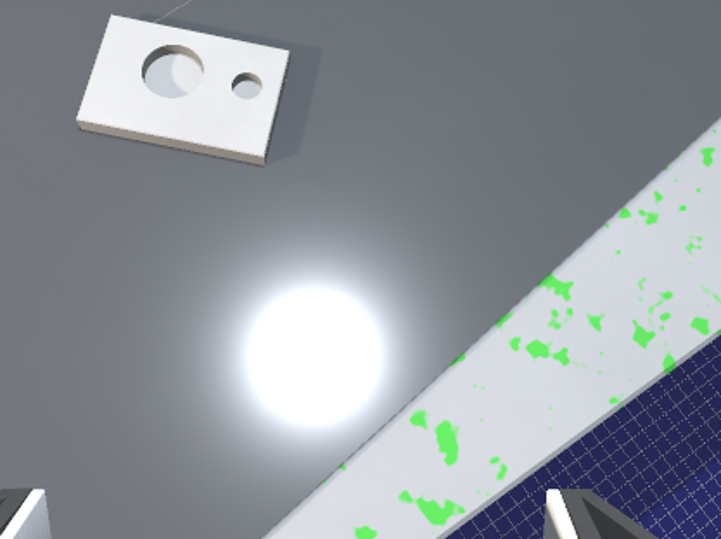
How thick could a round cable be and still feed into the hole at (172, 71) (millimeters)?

24 mm

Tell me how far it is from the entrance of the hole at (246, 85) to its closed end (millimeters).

6 mm

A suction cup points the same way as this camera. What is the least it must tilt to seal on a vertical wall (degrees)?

72°

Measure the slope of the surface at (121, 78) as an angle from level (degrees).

0°

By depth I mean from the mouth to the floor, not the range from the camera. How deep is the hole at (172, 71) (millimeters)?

7 mm

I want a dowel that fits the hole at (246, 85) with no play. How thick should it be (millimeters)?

12 mm

